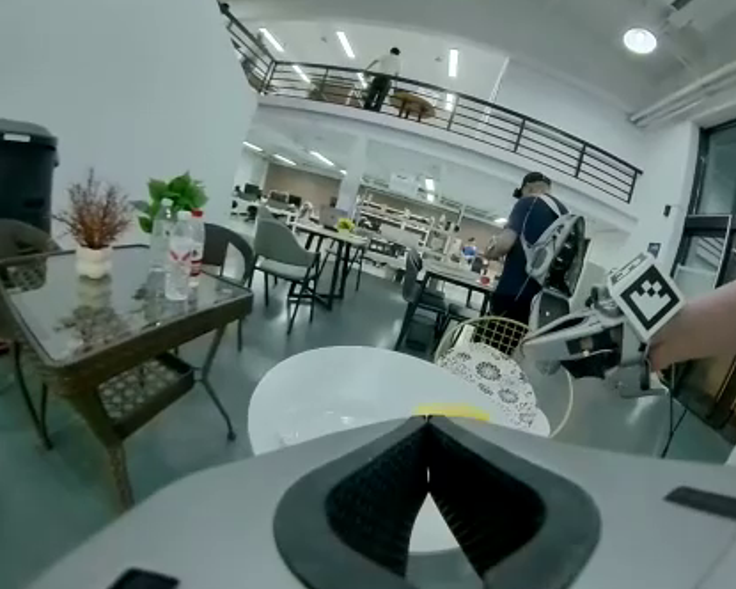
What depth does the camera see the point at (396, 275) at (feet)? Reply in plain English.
Approximately 15.7 feet.

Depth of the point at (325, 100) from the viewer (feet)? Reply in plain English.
It's about 14.7 feet away.

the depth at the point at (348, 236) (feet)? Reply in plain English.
Depth: 8.3 feet.

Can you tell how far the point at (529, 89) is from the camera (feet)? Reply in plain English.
It's about 12.3 feet away.

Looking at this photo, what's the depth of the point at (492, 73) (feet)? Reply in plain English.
The depth is 13.4 feet.

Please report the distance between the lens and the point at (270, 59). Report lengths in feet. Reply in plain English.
I'd say 14.2 feet.

